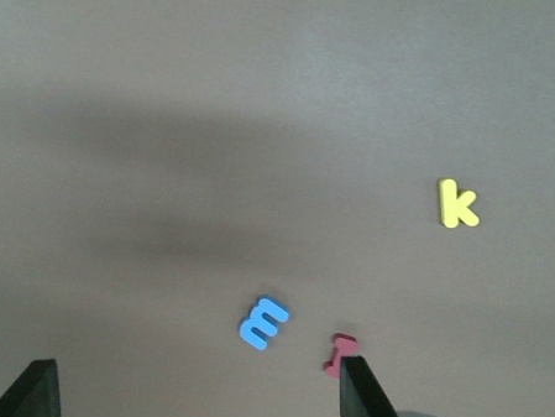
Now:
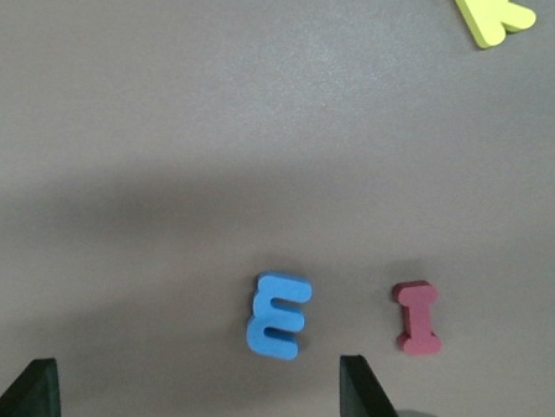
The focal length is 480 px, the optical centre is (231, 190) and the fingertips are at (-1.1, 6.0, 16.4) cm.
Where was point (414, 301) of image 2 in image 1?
[343, 347]
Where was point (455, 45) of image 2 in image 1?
[429, 216]
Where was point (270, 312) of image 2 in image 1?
[259, 319]
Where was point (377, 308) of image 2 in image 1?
[321, 342]
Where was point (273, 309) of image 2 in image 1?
[262, 319]
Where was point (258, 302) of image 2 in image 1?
[255, 311]
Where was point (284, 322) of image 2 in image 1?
[265, 328]
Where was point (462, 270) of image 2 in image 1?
[378, 340]
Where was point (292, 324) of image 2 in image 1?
[269, 331]
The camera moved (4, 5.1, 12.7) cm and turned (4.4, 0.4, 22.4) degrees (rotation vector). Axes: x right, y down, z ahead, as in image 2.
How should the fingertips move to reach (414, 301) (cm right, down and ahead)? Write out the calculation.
Same point in image 1: (343, 347)
Lens distortion: small
Without the rotation = (343, 347) rotated by (-4.4, -0.4, -22.4) degrees = (402, 332)
Disparity in y = 332 − 301 = 31 px
Pixels from centre = 332 − 190 = 142 px
Depth = (focal length × move down − pixels from centre × move ahead) ÷ disparity = (480 × 5.1 − 142 × 12.7) ÷ 31 = (2448 − 1803.4) ÷ 31 = 644.6 ÷ 31 = 20.8 cm
Right of the camera = (x − centre x) × depth ÷ focal length = (414 − 231) × 20.8 ÷ 480 = 7.9 cm
Down from the camera = (y − centre y) × depth ÷ focal length = (301 − 190) × 20.8 ÷ 480 = 4.8 cm
Offset = (right, down, depth) − fingertips = (7.9, 4.8, 20.8) − (-1.1, 6.0, 16.4) = (9.0, -1.2, 4.4) cm
Is that point where the fingertips would close? no
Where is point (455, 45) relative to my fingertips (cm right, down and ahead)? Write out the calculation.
Same point in image 1: (429, 216)
Lens distortion: small
Without the rotation = (429, 216) rotated by (-4.4, -0.4, -22.4) degrees = (427, 175)
Disparity in y = 175 − 45 = 130 px
Pixels from centre = 175 − 190 = -15 px
Depth = (focal length × move down − pixels from centre × move ahead) ÷ disparity = (480 × 5.1 − (-15) × 12.7) ÷ 130 = (2448 − (-190.5)) ÷ 130 = 2638.5 ÷ 130 = 20.3 cm
Right of the camera = (x − centre x) × depth ÷ focal length = (455 − 231) × 20.3 ÷ 480 = 9.5 cm
Down from the camera = (y − centre y) × depth ÷ focal length = (45 − 190) × 20.3 ÷ 480 = -6.1 cm
Offset = (right, down, depth) − fingertips = (9.5, -6.1, 20.3) − (-1.1, 6.0, 16.4) = (10.6, -12.1, 3.9) cm
Is that point where the fingertips would close? no
